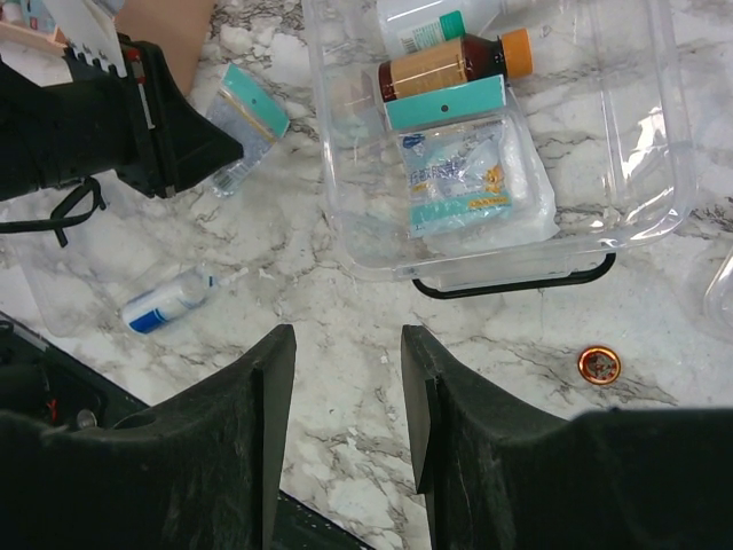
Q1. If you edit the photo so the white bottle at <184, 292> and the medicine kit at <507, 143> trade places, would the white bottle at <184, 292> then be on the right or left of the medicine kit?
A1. Right

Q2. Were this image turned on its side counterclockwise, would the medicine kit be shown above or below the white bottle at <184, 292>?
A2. Above

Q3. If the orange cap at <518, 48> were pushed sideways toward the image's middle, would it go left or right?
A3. Left

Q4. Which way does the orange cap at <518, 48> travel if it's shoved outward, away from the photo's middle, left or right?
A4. Right

